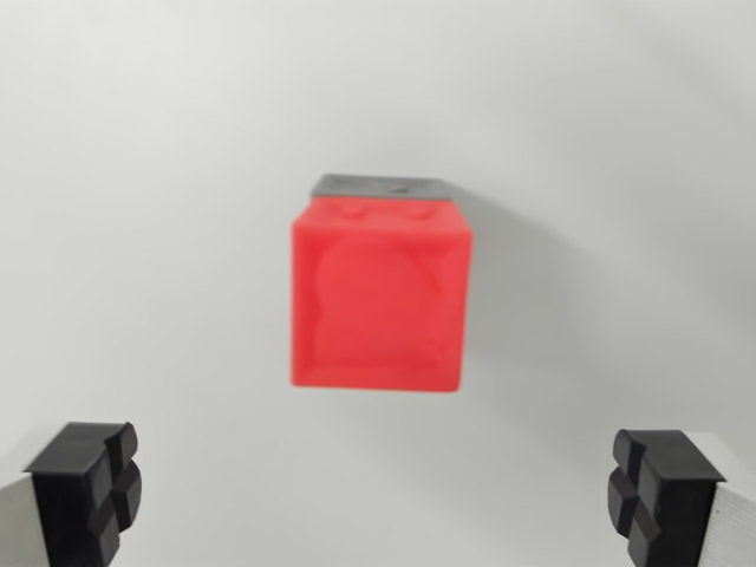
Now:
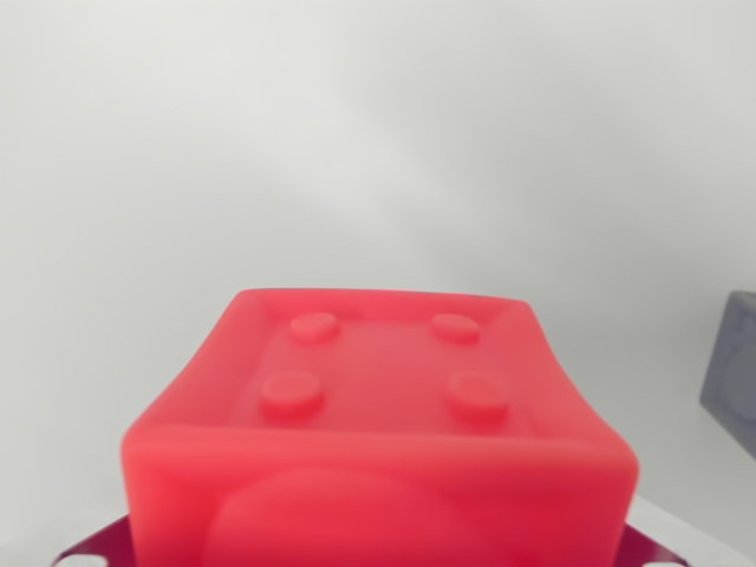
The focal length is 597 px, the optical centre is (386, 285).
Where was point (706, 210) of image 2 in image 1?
[281, 99]
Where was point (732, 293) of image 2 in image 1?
[323, 176]
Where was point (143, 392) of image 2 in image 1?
out of view
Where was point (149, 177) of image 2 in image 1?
out of view
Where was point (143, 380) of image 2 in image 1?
out of view
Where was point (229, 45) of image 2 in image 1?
out of view
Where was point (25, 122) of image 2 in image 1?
out of view
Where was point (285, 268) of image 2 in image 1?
out of view
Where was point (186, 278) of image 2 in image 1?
out of view
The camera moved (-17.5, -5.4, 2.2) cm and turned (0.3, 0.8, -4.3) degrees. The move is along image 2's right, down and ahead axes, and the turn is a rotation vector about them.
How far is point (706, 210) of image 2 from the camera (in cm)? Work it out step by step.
Same point in image 1: (281, 99)
Lens distortion: small
With the camera's turn undone = (281, 99) rotated by (-0.3, -0.8, 4.3) degrees = (287, 94)
Disparity in x = 287 − 706 = -419 px
Pixels from centre = 287 − 386 = -99 px
Depth = (focal length × move right − pixels from centre × move ahead) / disparity = (597 × (-17.5) − (-99) × 2.2) / (-419) = (-10447.5 − (-217.8)) / (-419) = -10229.7 / (-419) = 24.4 cm
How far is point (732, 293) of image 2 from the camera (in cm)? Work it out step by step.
Same point in image 1: (323, 176)
Lens distortion: small
With the camera's turn undone = (323, 176) rotated by (-0.3, -0.8, 4.3) degrees = (323, 174)
Disparity in x = 323 − 732 = -409 px
Pixels from centre = 323 − 386 = -63 px
Depth = (focal length × move right − pixels from centre × move ahead) / disparity = (597 × (-17.5) − (-63) × 2.2) / (-409) = (-10447.5 − (-138.6)) / (-409) = -10308.9 / (-409) = 25.2 cm
